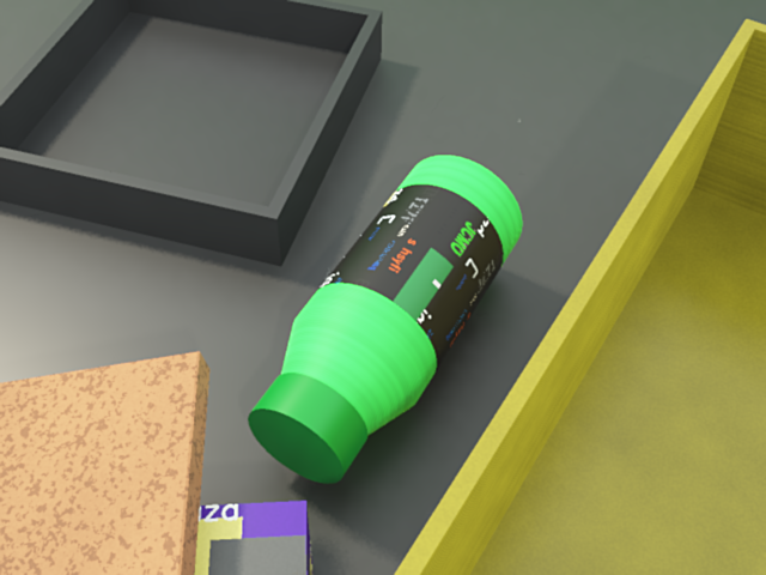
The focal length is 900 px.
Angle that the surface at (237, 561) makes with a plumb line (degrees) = 90
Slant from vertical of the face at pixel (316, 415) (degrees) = 71
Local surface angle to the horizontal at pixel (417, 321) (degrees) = 41
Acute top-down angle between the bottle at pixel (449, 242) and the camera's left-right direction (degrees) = 61
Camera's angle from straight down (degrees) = 40
